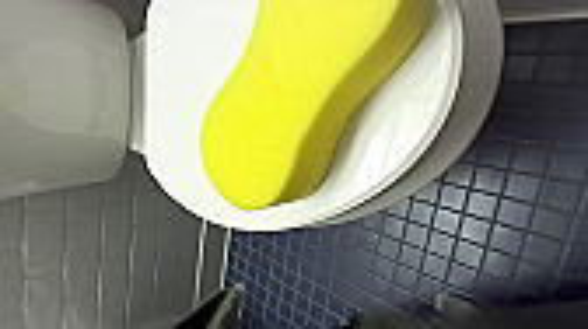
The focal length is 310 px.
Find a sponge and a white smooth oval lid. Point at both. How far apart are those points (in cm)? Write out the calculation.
Sponge: at (330, 47), depth ≈ 20.6 cm
White smooth oval lid: at (180, 19), depth ≈ 45.4 cm
Gap in the image plane ≈ 23.4 cm
Depth gap = 45.4 − 20.6 = 24.8 cm
Total distance = √(gap in the image plane² + depth gap²) = √(23.4² + 24.8²) = 34.1 cm
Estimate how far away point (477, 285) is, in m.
0.59
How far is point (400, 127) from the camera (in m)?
0.23
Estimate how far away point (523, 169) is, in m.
0.54
